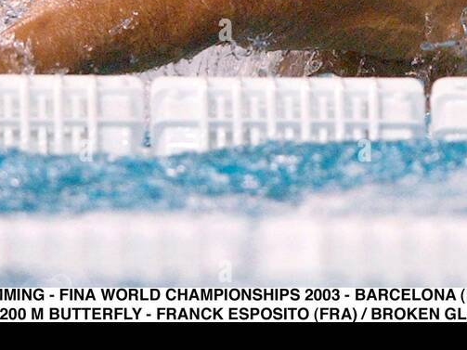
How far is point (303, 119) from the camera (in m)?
4.582
